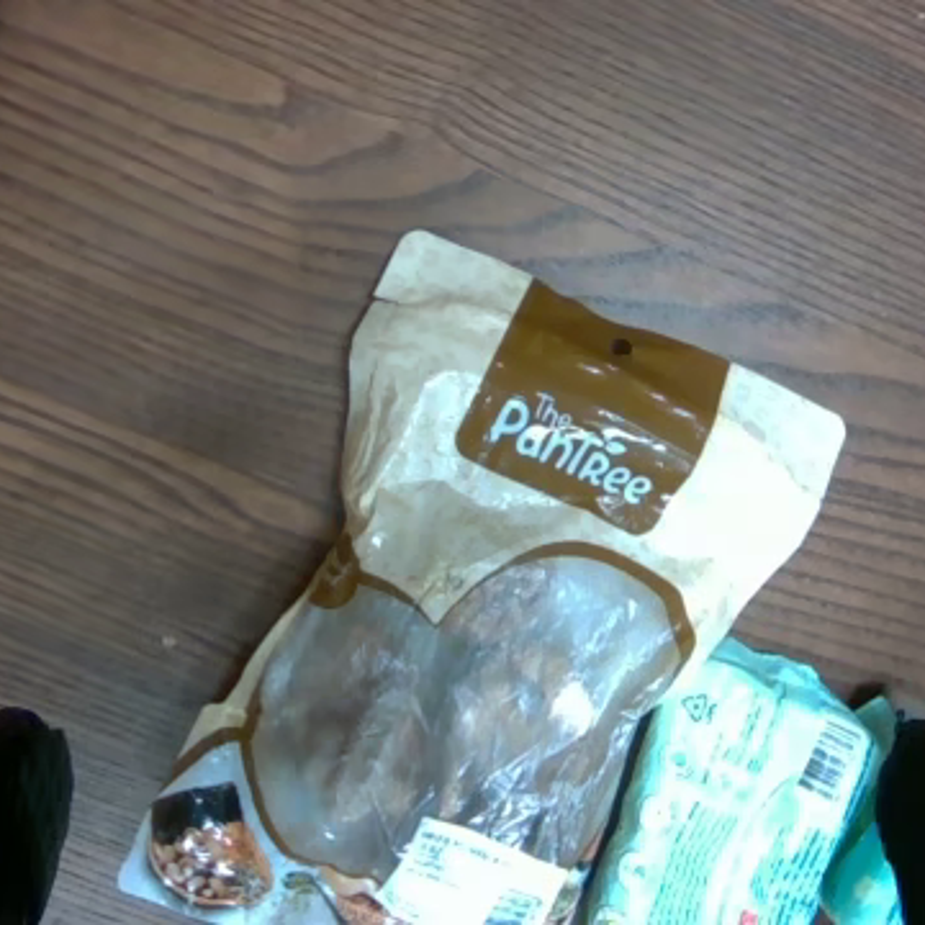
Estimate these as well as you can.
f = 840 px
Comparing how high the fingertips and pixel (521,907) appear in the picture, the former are higher.
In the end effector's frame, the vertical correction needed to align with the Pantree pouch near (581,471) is 0.040 m down.
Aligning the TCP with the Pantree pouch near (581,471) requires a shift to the right.
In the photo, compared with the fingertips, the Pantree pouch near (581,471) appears higher.
